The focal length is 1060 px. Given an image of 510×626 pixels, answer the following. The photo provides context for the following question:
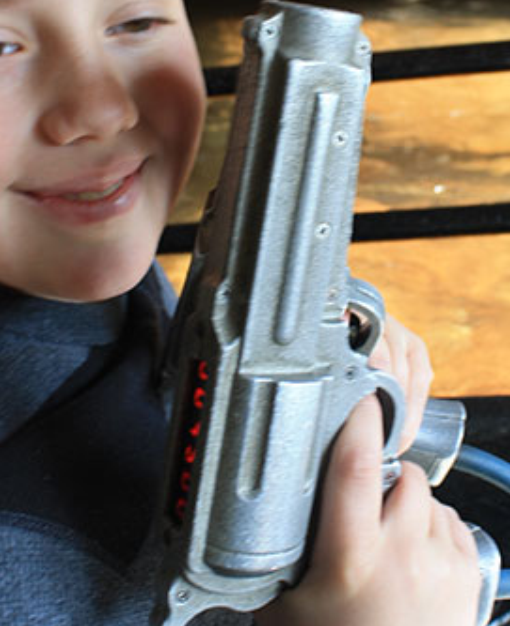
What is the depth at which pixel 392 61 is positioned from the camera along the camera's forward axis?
1.36 meters

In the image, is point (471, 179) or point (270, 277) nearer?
point (270, 277)

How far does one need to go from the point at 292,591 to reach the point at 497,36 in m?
4.95

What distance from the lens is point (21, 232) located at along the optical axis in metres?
0.78

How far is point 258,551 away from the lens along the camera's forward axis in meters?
0.63

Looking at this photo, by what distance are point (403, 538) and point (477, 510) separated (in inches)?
24.5

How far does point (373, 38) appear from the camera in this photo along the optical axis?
5.25 m

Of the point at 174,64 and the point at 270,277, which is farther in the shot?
the point at 174,64

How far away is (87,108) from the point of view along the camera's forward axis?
748 mm

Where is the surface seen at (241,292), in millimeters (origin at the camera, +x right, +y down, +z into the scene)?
(-7, -12, 583)

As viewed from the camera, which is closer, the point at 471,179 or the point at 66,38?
the point at 66,38

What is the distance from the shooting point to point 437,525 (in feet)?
2.42

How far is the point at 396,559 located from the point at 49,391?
0.28 m

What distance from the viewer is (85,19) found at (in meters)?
0.76

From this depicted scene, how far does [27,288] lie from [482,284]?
7.27 feet

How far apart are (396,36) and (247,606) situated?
199 inches

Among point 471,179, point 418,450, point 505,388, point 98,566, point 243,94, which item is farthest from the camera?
point 471,179

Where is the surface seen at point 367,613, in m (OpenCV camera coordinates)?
(0.07, 0.19, 0.68)

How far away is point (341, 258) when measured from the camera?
0.60 metres

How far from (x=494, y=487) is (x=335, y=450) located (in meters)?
0.66

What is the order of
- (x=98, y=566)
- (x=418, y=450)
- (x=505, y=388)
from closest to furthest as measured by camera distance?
(x=98, y=566), (x=418, y=450), (x=505, y=388)

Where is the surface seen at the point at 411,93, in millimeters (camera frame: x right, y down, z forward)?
(692, -975, 4624)

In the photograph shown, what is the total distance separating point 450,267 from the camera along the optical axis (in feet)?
9.75
